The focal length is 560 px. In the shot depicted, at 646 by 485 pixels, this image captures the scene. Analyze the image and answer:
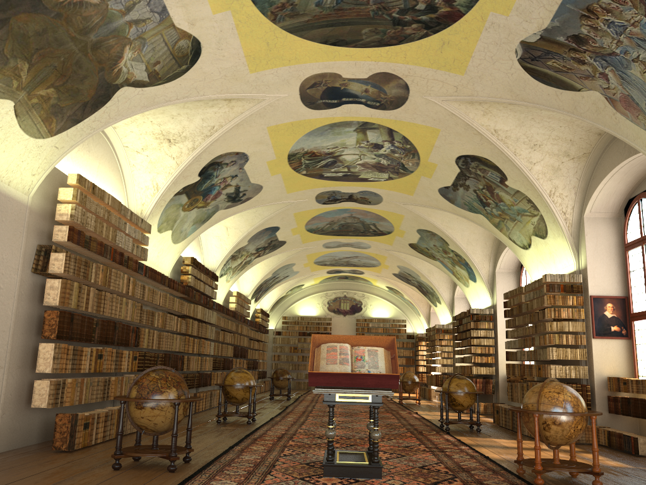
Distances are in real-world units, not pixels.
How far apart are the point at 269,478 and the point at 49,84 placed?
6.66 meters

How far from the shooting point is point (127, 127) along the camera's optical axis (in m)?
12.6

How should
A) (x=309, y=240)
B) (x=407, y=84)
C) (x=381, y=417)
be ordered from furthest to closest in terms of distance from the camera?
(x=309, y=240) > (x=381, y=417) > (x=407, y=84)

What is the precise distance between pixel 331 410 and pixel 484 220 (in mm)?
11241

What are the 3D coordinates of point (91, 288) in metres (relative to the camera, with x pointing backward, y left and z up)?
(-10.68, 4.43, -0.67)

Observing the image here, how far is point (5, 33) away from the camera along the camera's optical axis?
24.1ft

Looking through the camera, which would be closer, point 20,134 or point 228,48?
point 20,134

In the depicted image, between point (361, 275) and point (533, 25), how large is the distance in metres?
27.7

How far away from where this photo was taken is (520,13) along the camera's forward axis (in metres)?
8.84

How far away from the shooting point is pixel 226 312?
919 inches

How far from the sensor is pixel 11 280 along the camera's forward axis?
9.02m

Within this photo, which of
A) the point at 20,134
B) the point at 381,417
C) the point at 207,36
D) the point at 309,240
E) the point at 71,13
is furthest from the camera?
the point at 309,240

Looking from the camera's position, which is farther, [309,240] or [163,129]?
[309,240]

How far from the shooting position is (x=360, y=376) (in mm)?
7635

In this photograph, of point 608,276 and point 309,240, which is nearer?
point 608,276

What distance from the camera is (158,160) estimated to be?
44.4 feet

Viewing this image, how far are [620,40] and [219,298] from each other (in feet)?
62.0

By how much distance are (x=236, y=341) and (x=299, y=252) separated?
5515 millimetres

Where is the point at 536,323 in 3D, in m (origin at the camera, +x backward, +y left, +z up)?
(-14.70, -5.61, -1.84)

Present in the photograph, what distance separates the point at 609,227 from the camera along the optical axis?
1347 centimetres

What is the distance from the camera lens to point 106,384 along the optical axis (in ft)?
37.6

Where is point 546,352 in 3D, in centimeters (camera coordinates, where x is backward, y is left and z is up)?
(-1338, -533, -235)

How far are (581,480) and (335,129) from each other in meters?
9.66
